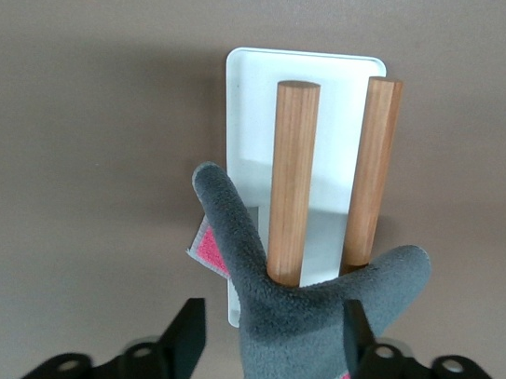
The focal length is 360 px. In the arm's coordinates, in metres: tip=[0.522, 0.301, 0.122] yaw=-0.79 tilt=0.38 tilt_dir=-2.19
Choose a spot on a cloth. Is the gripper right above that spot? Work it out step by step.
Cloth: at (313, 315)
Going straight down, the gripper lands at: (274, 315)
Error right in the picture ≈ 0.016 m
Error up in the picture ≈ 0.009 m
Picture right, in the arm's axes = (cos(yaw), sin(yaw)) = (cos(-0.79), sin(-0.79)) = (0.704, -0.710)
Picture up, in the arm's axes = (-sin(yaw), cos(yaw)) = (0.710, 0.704)
Move = error right × picture right + error up × picture up = 0.016 × (0.704, -0.710) + 0.009 × (0.710, 0.704) = (0.018, -0.005) m
Target = tip + move = (0.522, 0.301) + (0.018, -0.005) = (0.540, 0.296) m
Distance to move = √(0.018² + (-0.005)²) = 0.019 m
Lined up (within 0.02 m)? 0.019 < 0.02, so yes
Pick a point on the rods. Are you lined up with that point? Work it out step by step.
Rods: at (294, 175)
Going straight down, the gripper lands at: (274, 315)
Error right in the picture ≈ 0.010 m
Error up in the picture ≈ 0.073 m
Picture right, in the arm's axes = (cos(yaw), sin(yaw)) = (cos(-0.79), sin(-0.79)) = (0.704, -0.710)
Picture up, in the arm's axes = (-sin(yaw), cos(yaw)) = (0.710, 0.704)
Move = error right × picture right + error up × picture up = 0.010 × (0.704, -0.710) + 0.073 × (0.710, 0.704) = (0.059, 0.044) m
Target = tip + move = (0.522, 0.301) + (0.059, 0.044) = (0.581, 0.345) m
Distance to move = √(0.059² + 0.044²) = 0.074 m
Lined up (within 0.02 m)? 0.074 ≥ 0.02, so no
